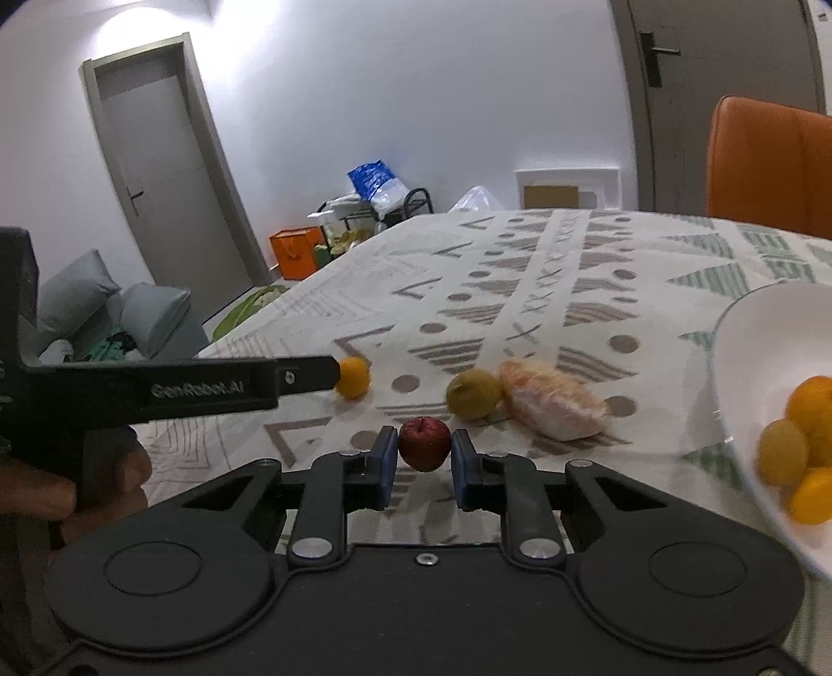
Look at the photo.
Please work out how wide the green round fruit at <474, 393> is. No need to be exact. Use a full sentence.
The true width of the green round fruit at <474, 393> is 3 centimeters.
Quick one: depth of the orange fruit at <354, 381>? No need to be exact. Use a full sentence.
The orange fruit at <354, 381> sits 23 centimeters from the camera.
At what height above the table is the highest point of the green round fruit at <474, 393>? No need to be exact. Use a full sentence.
Measured up from the table, the highest point of the green round fruit at <474, 393> is at 2 centimeters.
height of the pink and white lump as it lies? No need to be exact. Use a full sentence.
In this pose, the height of the pink and white lump is 2 centimeters.
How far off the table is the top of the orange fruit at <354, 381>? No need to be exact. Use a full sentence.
Measured up from the table, the highest point of the orange fruit at <354, 381> is at 2 centimeters.
